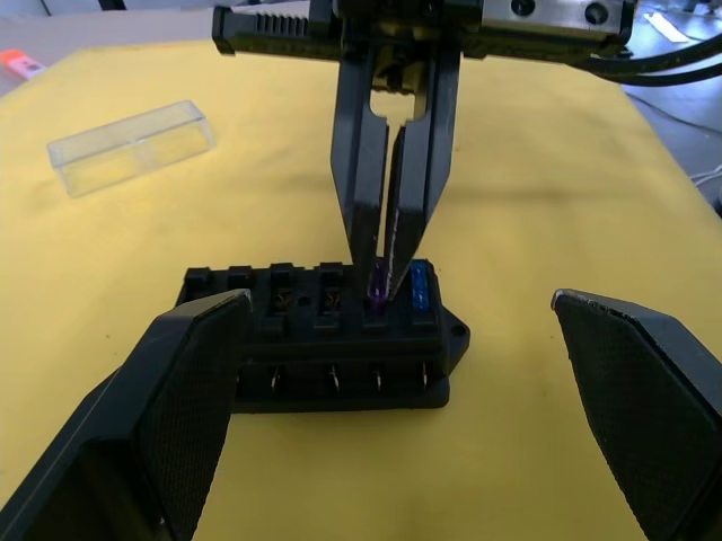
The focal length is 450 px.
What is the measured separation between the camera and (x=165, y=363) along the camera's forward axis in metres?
0.07

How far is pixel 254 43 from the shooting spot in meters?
0.14

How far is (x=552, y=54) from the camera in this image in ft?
0.43

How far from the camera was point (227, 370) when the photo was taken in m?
0.09

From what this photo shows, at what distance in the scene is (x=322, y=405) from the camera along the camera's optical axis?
0.14 m

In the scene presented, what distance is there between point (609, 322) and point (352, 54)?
0.327 ft

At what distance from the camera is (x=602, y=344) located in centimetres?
8.3

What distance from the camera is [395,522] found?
12.0cm

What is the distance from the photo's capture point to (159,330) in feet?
0.24

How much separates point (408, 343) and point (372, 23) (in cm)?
9.1

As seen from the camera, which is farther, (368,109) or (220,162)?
(220,162)

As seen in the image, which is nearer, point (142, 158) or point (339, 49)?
point (339, 49)

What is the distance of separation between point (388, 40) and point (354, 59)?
0.01 m

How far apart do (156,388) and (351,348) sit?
0.252 ft

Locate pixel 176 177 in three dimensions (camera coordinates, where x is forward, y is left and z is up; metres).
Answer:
(0.269, 0.109, 0.053)

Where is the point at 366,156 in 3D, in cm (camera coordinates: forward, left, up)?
(12.5, -0.2, 3.1)

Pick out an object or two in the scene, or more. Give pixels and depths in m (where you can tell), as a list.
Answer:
- purplish fuse (378, 296): 0.139 m
- blue fuse (421, 287): 0.143 m
- clear cover (130, 148)
- black fuse box (296, 356): 0.135 m

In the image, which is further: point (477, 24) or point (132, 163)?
point (132, 163)
